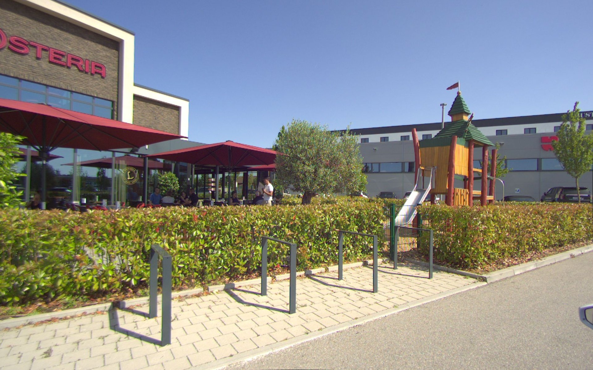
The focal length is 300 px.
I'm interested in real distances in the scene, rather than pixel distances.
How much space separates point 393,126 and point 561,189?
137 ft

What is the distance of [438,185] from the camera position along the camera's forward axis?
10605 mm

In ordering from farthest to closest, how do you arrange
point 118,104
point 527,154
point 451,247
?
point 527,154
point 118,104
point 451,247

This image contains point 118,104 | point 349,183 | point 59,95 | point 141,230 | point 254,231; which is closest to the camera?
point 141,230

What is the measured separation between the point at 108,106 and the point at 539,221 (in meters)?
18.6

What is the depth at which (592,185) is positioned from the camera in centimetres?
2652

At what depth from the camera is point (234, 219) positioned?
15.0 ft

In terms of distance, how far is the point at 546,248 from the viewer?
7322 millimetres

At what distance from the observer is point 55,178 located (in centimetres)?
1822

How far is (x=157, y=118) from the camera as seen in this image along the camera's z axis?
59.1 feet

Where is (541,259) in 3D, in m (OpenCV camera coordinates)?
(5.09, 1.46, 6.38)

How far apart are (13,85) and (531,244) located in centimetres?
1937

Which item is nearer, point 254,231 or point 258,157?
point 254,231

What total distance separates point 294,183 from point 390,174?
29320 mm

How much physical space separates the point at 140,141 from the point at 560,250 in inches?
435

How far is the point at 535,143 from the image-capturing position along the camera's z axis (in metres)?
28.3

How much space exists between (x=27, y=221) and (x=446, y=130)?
12.2m

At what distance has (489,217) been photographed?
229 inches

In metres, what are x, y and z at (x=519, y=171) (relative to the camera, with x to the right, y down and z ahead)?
(20.79, -1.38, 28.62)

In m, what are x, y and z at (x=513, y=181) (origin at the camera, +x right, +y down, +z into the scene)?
(20.46, -0.51, 28.97)

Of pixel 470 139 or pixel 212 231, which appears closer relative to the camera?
pixel 212 231

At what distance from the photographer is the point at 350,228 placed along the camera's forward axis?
6.11 meters

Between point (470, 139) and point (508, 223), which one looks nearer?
point (508, 223)
